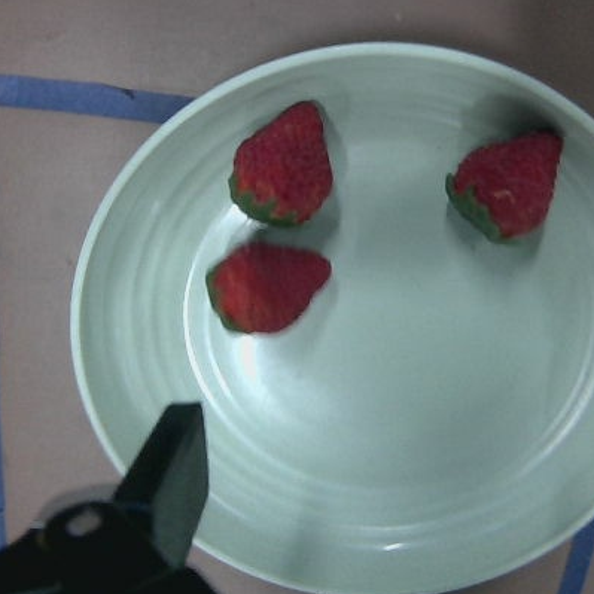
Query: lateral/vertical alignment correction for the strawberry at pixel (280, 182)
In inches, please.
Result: Left: 1.4 inches; up: 2.0 inches.
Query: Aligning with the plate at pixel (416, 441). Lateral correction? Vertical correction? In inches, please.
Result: Right: 0.2 inches; down: 1.8 inches.
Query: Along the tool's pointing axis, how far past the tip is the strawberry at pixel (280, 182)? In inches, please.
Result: 1.9 inches.
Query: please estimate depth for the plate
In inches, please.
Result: 9.8 inches.
